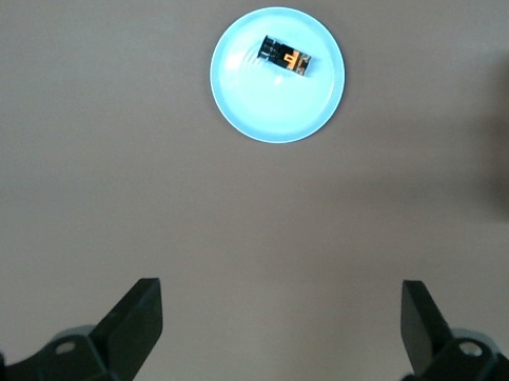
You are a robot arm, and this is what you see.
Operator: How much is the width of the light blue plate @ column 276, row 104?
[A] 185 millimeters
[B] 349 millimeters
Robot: [A] 185 millimeters
